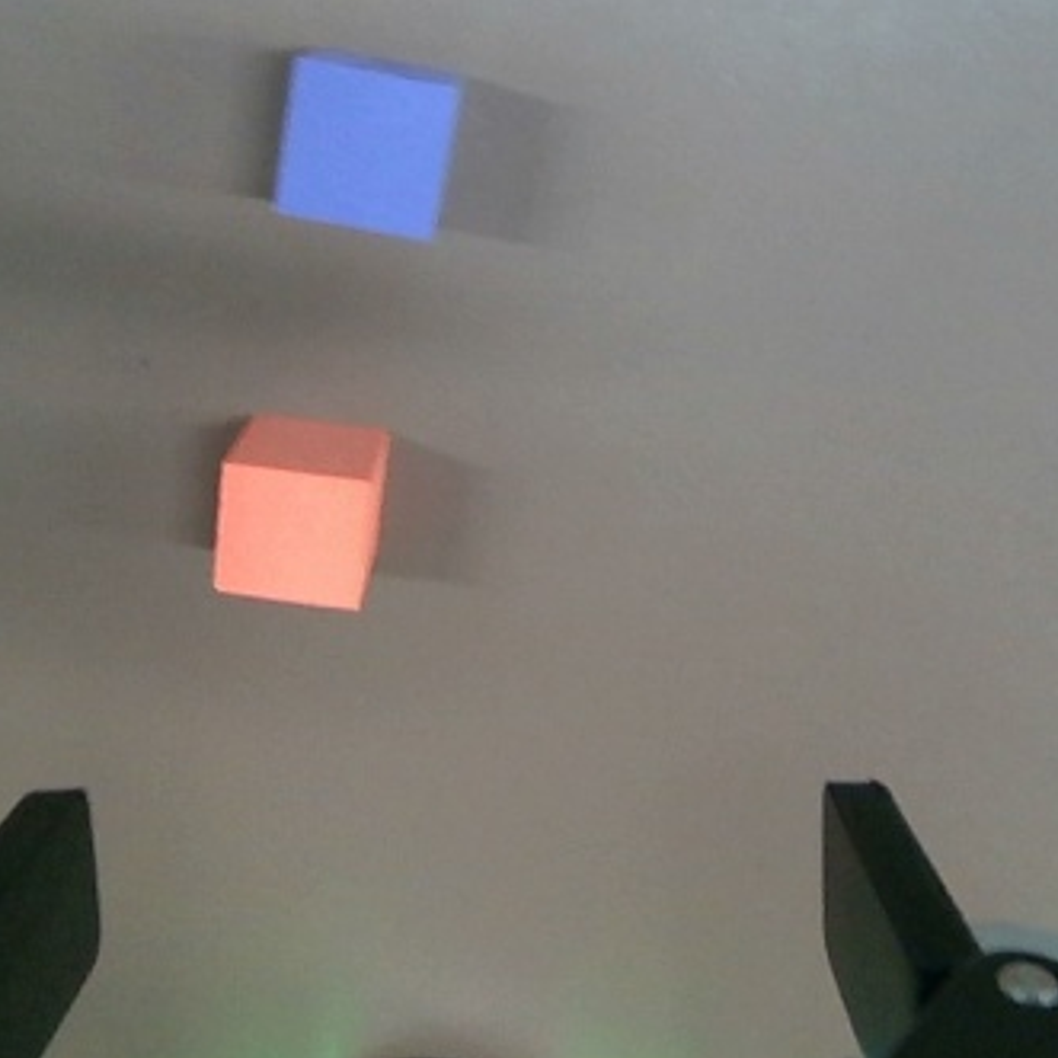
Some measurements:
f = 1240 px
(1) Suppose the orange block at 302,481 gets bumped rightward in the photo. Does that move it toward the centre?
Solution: yes
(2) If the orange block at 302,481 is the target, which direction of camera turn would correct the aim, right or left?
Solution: left
